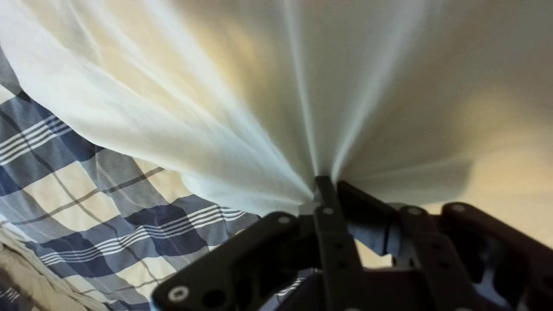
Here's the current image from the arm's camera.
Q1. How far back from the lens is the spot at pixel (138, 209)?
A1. 0.638 m

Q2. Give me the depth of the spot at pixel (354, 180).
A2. 0.160 m

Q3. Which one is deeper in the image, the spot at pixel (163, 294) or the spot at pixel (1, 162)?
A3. The spot at pixel (1, 162)

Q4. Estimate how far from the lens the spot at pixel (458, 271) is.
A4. 0.085 m

